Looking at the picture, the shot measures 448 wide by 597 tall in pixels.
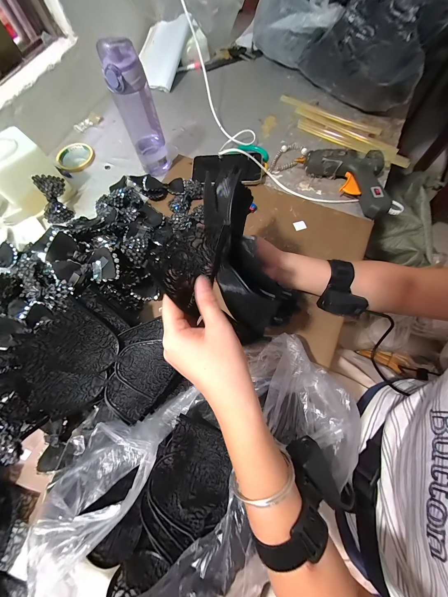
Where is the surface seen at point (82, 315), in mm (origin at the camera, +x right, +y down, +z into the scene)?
(-205, 25, 333)

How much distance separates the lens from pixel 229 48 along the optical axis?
709 mm

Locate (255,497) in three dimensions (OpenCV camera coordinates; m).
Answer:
(0.027, 0.173, 0.200)

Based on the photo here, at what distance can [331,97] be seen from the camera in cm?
60.6

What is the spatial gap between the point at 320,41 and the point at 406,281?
64.3 centimetres

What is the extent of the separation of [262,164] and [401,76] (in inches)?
12.91

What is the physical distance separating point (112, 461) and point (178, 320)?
0.675ft

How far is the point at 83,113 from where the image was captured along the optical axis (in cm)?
62.2

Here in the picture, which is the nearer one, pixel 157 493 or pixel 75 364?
pixel 157 493

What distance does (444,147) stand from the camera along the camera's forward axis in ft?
4.31

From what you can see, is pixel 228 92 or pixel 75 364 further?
pixel 228 92

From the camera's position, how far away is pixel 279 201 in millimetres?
503

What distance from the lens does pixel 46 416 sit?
31.3 centimetres

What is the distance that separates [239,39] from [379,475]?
114.2 cm

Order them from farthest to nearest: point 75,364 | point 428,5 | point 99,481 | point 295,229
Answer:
point 428,5
point 295,229
point 75,364
point 99,481

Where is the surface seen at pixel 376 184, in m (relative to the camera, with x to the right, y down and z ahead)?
(0.306, -0.229, 0.464)

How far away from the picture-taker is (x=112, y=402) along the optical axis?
0.34 m

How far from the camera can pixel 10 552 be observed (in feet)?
1.03

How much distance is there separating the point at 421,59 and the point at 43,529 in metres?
0.94

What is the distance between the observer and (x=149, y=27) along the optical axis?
71.2cm

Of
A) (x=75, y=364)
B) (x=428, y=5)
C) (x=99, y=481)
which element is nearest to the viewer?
(x=99, y=481)

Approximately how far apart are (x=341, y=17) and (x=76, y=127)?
70.0 cm

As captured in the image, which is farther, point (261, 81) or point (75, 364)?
point (261, 81)
